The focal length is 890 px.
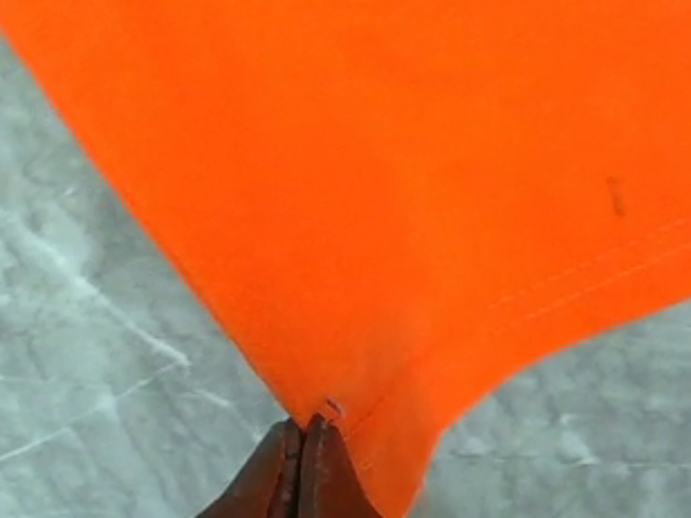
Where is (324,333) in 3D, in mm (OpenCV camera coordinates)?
(-5, 17, 202)

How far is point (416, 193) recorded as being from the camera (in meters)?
0.193

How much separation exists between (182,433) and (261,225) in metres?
0.057

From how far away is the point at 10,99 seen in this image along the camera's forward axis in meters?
0.180

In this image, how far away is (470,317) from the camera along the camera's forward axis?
20.5cm

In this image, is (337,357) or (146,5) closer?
(146,5)

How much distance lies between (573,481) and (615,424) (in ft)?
0.062

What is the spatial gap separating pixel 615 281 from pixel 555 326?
0.017m

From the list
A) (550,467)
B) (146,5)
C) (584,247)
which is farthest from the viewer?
(550,467)

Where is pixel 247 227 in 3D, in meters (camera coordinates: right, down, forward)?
(-0.021, -0.007, 0.193)

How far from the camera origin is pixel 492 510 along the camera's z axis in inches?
8.89

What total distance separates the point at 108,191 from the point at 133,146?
1.1 cm

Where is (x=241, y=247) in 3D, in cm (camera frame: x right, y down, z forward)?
(-2.3, -0.2, 19.5)

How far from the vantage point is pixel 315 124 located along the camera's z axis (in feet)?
0.611

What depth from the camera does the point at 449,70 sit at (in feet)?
0.599

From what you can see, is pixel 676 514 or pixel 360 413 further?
pixel 676 514

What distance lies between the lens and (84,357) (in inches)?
7.94

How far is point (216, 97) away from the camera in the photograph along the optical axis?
183mm

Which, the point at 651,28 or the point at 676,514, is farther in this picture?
the point at 676,514

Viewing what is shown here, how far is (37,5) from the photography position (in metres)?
0.174

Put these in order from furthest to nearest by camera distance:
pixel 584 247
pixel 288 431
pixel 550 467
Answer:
pixel 550 467
pixel 584 247
pixel 288 431

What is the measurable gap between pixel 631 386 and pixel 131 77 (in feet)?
0.448
